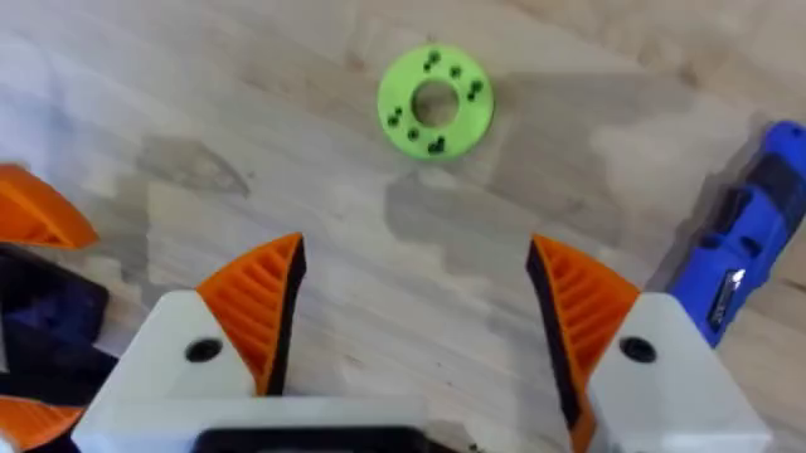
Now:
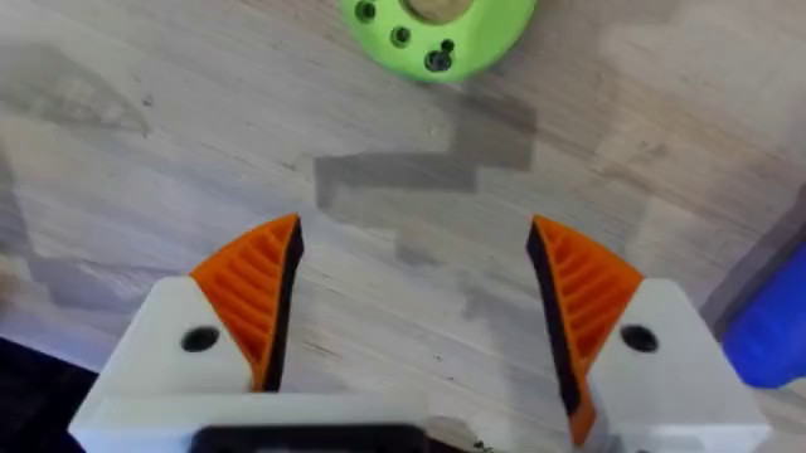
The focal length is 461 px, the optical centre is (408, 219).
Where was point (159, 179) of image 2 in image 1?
[250, 226]
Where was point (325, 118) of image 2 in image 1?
[364, 185]
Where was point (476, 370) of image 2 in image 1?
[468, 372]
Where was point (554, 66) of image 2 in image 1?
[508, 152]
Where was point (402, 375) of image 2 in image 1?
[412, 378]
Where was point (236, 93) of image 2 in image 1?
[308, 170]
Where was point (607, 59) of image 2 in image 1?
[540, 148]
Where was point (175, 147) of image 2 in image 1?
[264, 205]
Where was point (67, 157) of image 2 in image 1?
[190, 212]
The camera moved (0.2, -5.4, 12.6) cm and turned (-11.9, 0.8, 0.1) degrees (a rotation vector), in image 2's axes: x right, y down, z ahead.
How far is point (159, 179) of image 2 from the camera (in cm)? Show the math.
Same point in image 1: (250, 226)
Lens distortion: small
With the camera's turn undone = (250, 226) rotated by (11.9, -0.8, -0.1) degrees = (240, 129)
Shift in x = 240 − 159 = 81 px
Pixels from centre = 240 − 408 = -168 px
Depth = (focal length × move right − pixels from centre × move ahead) / shift = (461 × 0.2 − (-168) × 12.6) / 81 = (92.2 − (-2116.8)) / 81 = 2209 / 81 = 27.3 cm
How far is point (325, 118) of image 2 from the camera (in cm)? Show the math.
Same point in image 1: (364, 185)
Lens distortion: small
With the camera's turn undone = (364, 185) rotated by (11.9, -0.8, -0.1) degrees = (356, 86)
Shift in y = 86 − 118 = -32 px
Pixels from centre = 86 − 219 = -133 px
Depth = (focal length × move down − pixels from centre × move ahead) / shift = (461 × (-5.4) − (-133) × 12.6) / (-32) = (-2489.4 − (-1675.8)) / (-32) = -813.6 / (-32) = 25.4 cm
